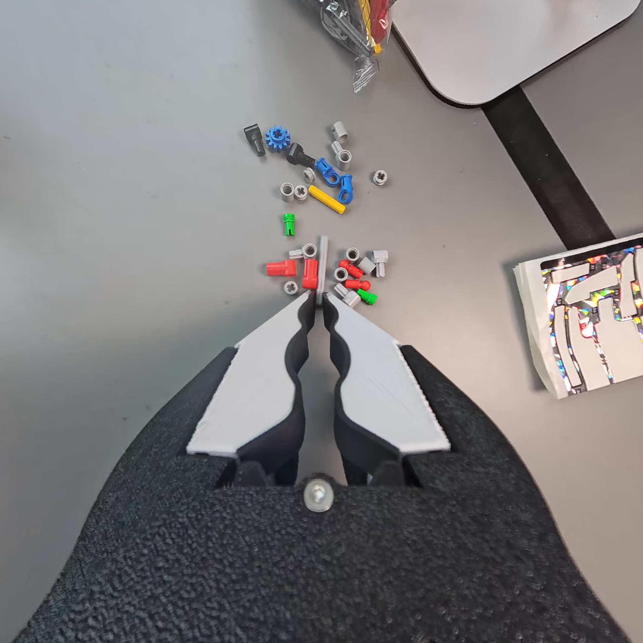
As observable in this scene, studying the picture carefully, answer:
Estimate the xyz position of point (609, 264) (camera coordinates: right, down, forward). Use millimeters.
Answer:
(166, -33, 155)

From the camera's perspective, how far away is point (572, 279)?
0.151 metres

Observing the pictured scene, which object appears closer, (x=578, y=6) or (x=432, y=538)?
(x=432, y=538)

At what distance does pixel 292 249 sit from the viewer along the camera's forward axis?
0.510 ft

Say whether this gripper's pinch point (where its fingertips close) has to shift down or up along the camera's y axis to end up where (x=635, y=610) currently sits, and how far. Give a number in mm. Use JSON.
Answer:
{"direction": "down", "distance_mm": 187}

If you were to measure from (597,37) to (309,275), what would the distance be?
0.246 metres

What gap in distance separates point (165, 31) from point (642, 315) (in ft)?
1.057

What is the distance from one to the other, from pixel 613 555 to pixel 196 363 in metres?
0.270

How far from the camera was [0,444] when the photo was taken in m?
0.139

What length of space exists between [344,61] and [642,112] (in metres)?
0.197

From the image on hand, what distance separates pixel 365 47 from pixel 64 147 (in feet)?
0.569

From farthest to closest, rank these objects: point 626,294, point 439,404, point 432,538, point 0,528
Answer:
point 626,294 → point 0,528 → point 439,404 → point 432,538

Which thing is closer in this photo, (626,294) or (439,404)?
(439,404)

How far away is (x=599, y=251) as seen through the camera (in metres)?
0.152

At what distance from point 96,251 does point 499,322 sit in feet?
0.766

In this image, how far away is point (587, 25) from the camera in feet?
0.559

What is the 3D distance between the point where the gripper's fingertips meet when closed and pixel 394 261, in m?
0.048

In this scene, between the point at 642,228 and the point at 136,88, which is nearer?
the point at 136,88

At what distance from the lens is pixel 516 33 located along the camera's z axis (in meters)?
0.167

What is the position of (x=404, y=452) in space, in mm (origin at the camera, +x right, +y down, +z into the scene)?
(19, 31, 63)

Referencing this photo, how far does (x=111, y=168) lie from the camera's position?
0.489 ft

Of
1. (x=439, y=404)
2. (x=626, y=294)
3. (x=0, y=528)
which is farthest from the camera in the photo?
(x=626, y=294)

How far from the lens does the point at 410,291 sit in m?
0.160

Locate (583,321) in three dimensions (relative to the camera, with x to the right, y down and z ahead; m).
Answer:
(0.151, 0.000, 0.156)

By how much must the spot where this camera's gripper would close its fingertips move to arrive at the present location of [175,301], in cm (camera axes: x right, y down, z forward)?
(-8.1, 0.4, -0.4)

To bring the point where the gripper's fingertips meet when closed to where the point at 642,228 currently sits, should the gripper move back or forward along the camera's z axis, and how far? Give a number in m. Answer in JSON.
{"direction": "forward", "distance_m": 0.020}

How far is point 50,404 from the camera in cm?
14.1
